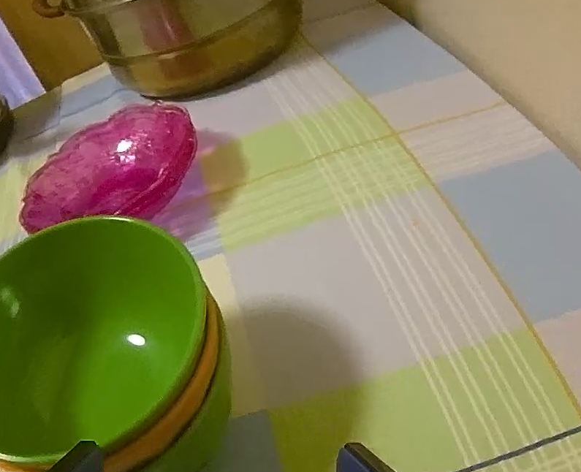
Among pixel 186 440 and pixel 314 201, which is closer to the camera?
pixel 186 440

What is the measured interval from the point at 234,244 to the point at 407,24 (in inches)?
15.10

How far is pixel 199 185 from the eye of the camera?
1.664 ft

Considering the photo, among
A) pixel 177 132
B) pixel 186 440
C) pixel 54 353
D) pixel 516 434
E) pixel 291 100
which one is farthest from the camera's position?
pixel 291 100

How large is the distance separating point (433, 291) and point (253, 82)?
1.187 feet

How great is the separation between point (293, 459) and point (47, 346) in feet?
0.555

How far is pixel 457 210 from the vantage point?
40.7 cm

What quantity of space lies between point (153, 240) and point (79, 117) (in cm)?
48.2

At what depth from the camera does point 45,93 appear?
0.797 m

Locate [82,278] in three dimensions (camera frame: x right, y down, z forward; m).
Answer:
(-0.128, 0.024, 0.321)

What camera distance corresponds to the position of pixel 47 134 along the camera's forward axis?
2.265ft

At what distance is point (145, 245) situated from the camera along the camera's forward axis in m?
0.300

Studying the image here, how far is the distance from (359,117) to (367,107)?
0.016 metres

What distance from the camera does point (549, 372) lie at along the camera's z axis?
0.298 m

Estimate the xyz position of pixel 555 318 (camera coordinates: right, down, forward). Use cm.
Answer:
(17.2, 4.7, 32.2)

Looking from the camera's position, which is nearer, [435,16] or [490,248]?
[490,248]

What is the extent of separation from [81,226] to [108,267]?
0.031 metres

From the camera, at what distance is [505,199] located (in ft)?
1.325

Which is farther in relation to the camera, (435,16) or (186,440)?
(435,16)

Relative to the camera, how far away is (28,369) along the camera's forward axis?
30.2 cm

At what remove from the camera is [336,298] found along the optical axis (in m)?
0.377

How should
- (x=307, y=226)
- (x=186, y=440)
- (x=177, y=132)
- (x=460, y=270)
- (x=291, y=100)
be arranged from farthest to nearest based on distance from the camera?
(x=291, y=100) → (x=177, y=132) → (x=307, y=226) → (x=460, y=270) → (x=186, y=440)

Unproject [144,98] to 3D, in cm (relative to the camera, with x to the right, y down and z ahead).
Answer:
(-18.2, -18.1, 67.2)
